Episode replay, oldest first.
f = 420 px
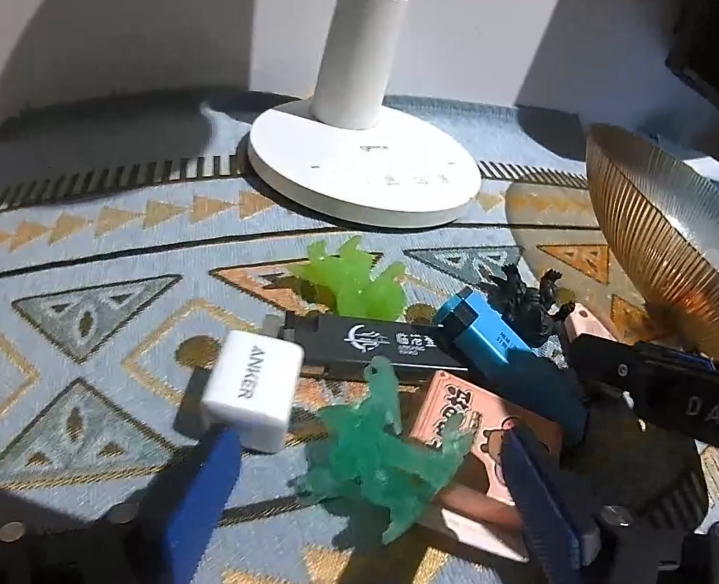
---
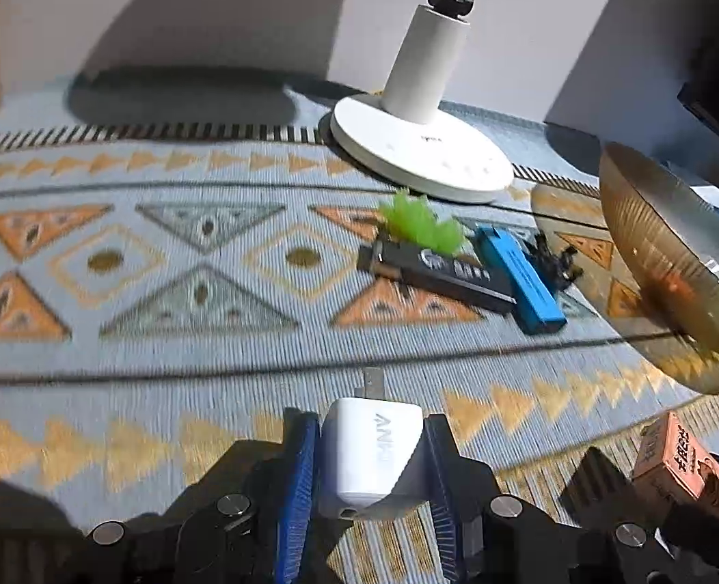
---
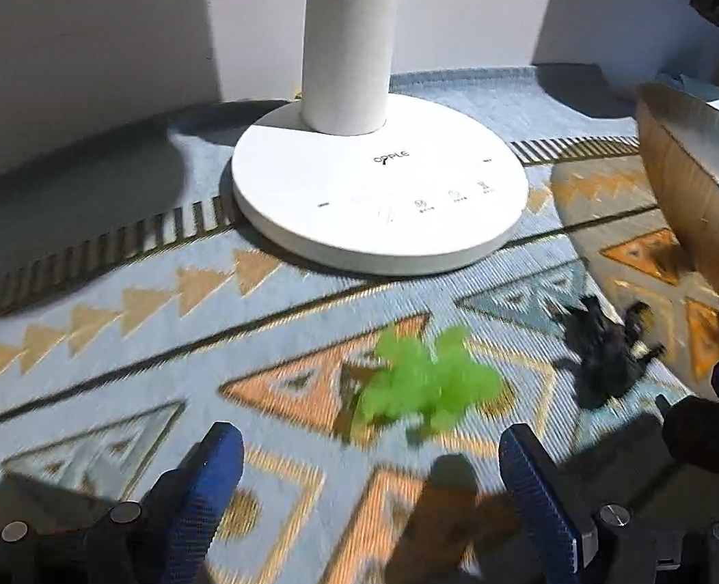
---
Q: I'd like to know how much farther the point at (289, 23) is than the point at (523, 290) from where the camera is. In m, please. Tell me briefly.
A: It's 0.048 meters farther away.
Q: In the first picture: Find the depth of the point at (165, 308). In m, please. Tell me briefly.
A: The depth is 0.162 meters.
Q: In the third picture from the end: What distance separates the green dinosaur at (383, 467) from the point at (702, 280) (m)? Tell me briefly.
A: I'd say 0.185 meters.
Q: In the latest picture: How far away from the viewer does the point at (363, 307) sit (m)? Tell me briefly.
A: 0.166 meters.
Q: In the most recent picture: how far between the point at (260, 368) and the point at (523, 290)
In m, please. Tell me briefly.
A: The distance is about 0.118 meters.
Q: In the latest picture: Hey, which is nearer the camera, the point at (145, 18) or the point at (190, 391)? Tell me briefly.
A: That would be the point at (190, 391).
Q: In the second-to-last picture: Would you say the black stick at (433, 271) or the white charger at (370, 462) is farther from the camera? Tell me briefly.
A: It's the black stick.
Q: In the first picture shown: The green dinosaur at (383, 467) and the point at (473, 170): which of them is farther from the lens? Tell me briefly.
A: The point at (473, 170), it's more distant.
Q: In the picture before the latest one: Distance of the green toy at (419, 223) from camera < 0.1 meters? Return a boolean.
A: false
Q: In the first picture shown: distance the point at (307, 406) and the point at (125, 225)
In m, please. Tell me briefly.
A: Best guess: 0.135 meters.
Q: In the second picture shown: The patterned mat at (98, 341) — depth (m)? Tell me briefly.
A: About 0.144 meters from the camera.
